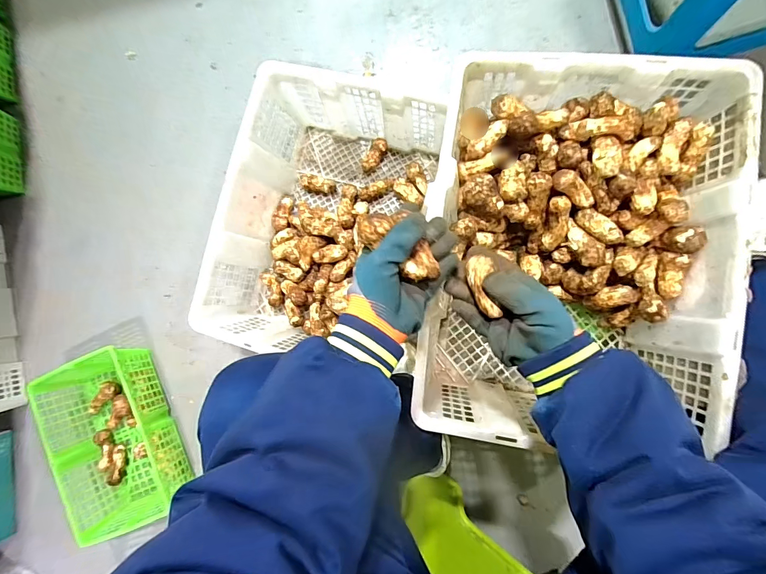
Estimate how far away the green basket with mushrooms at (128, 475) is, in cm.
77.5
